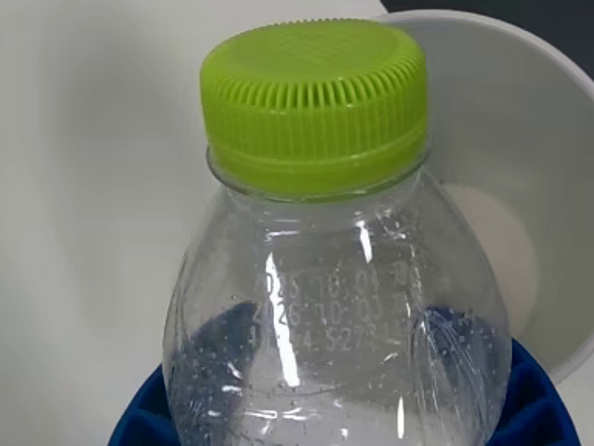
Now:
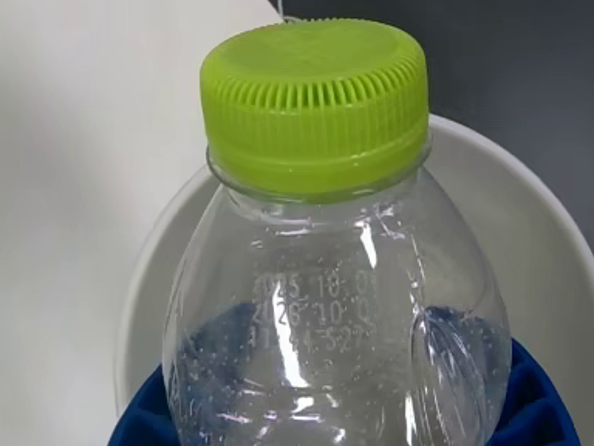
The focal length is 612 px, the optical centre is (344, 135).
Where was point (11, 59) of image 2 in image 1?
[137, 16]
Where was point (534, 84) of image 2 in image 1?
out of view
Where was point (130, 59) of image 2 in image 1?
[238, 20]
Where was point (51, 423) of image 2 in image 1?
[142, 319]
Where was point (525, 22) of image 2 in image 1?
out of view
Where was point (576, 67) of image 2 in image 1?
out of view
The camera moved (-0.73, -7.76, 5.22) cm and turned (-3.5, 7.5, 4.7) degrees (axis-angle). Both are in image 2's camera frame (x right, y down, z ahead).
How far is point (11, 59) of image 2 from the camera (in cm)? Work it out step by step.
Same point in image 1: (137, 16)
Lens distortion: small
Without the rotation = (137, 16) rotated by (3.5, -7.5, -4.7) degrees = (28, -9)
Parallax in y = -9 - 59 = -68 px
Pixels from centre = -9 - 135 = -144 px
Depth = (focal length * move down - pixels from centre * move ahead) / parallax = (612 * (-7.76) - (-144) * 5.22) / (-68) = (-4749.12 - (-751.68)) / (-68) = -3997.44 / (-68) = 58.8 cm
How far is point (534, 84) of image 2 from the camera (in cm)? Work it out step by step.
Same point in image 1: out of view, so can't triangulate
Depth by eye ≈ 128.1 cm
